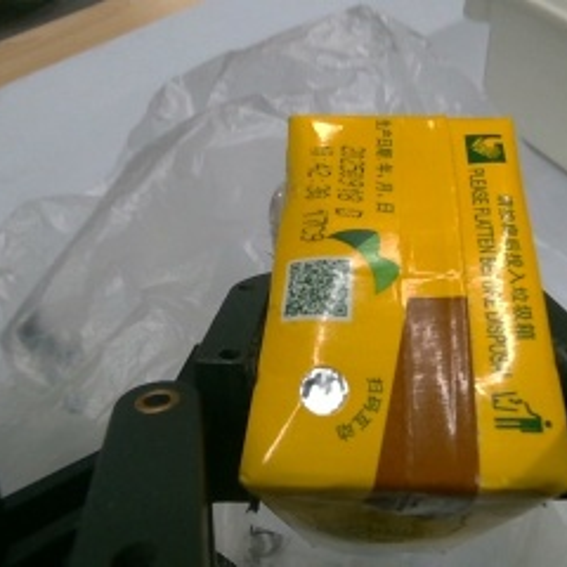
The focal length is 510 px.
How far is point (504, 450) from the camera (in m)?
0.07
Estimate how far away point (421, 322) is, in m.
0.08
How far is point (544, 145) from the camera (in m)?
0.28
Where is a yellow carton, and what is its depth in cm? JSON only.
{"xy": [407, 442], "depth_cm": 6.8}
